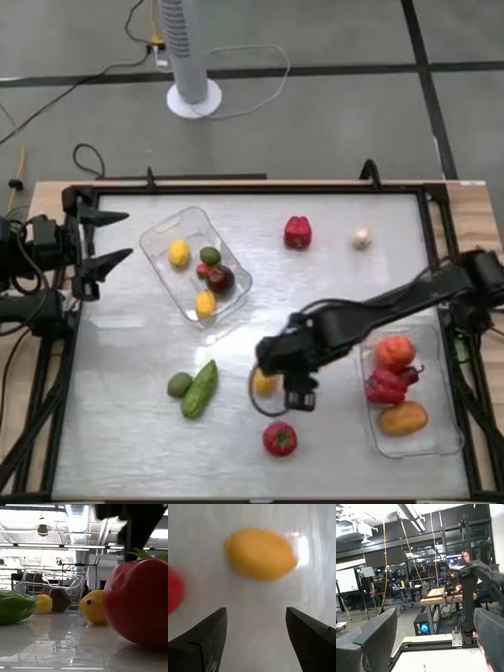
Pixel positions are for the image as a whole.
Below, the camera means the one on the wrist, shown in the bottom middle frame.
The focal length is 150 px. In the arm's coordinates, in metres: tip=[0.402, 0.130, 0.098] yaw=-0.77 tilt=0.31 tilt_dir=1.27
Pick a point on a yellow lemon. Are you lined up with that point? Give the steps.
Yellow lemon: pixel (260, 554)
Where the gripper would land: (260, 597)
Gap right in the image ≈ -0.001 m
Gap up in the image ≈ 0.052 m
Image right, in the arm's axes = (cos(yaw), sin(yaw)) = (cos(-0.77), sin(-0.77)) = (0.718, -0.696)
Image up, in the arm's axes = (-sin(yaw), cos(yaw)) = (0.696, 0.718)
Move = gap right · image right + gap up · image up = -0.001 · (0.718, -0.696) + 0.052 · (0.696, 0.718) = (0.035, 0.038) m
Target = tip + move = (0.402, 0.130) + (0.035, 0.038) = (0.437, 0.168) m
Distance to move = √(0.035² + 0.038²) = 0.052 m
Lined up (within 0.02 m)? 0.052 ≥ 0.02, so no
